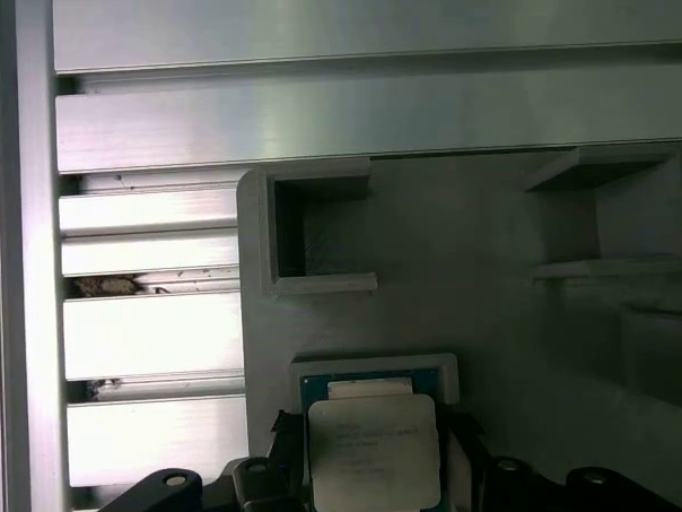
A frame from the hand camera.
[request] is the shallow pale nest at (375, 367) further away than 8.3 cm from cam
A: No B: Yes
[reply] B
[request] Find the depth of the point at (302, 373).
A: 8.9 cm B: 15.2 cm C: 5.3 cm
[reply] B
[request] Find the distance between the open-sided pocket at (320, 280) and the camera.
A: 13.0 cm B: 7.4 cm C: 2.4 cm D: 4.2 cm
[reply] A
